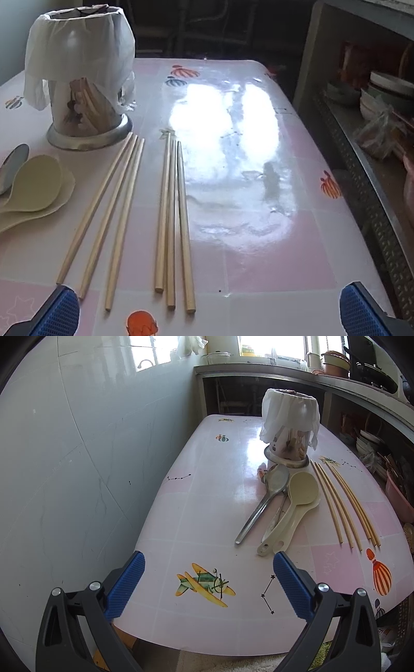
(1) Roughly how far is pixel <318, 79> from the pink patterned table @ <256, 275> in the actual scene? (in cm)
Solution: 98.5 cm
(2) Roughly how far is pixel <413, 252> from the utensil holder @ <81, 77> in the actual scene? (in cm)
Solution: 53.7 cm
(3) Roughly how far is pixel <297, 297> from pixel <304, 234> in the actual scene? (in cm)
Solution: 7.5 cm
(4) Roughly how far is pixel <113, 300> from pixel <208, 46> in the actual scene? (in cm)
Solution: 155.5 cm
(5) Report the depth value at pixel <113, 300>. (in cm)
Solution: 22.0 cm
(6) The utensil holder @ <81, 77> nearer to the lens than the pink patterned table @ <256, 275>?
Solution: no
